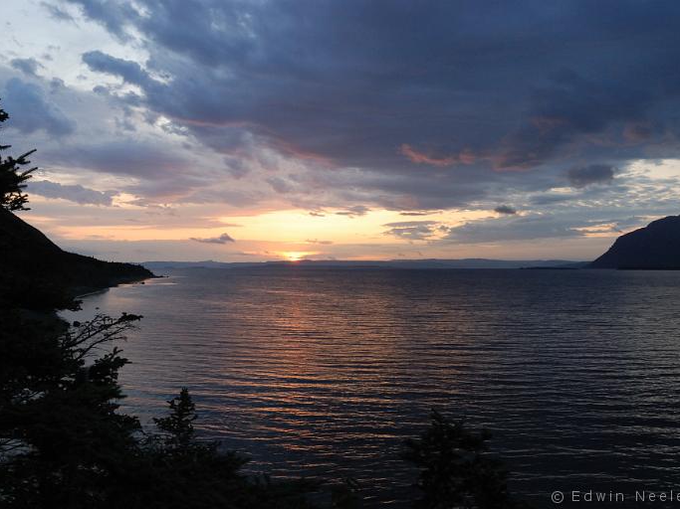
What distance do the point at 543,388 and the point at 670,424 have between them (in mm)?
9287

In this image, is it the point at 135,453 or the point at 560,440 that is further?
the point at 560,440

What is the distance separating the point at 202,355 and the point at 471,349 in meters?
30.2

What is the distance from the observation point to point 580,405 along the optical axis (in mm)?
32751

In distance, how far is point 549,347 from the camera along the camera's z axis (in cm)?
5488

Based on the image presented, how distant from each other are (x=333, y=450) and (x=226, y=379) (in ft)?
58.7

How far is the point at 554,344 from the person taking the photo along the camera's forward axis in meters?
56.9

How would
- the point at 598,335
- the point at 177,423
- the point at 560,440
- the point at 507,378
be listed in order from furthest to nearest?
the point at 598,335 → the point at 507,378 → the point at 560,440 → the point at 177,423

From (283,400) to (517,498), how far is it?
1863 centimetres

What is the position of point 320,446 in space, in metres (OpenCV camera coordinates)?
(-1.09, 10.60, 26.12)

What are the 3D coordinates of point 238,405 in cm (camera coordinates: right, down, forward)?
(-712, 1061, 3346)

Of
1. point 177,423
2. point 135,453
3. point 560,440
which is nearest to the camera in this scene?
point 135,453

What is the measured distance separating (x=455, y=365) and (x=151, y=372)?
2855 cm

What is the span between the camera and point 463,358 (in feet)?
163

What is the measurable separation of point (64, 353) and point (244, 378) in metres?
30.3

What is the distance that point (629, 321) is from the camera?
7783cm

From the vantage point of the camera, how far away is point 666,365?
44974 mm

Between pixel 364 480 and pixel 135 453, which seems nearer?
pixel 135 453

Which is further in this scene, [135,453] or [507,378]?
[507,378]

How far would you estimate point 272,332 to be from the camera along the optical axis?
7044 centimetres

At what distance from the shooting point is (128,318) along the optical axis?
1533cm

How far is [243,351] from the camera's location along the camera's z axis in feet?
178

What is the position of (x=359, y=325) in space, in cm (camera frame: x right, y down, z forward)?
(333, 1190, 7908)
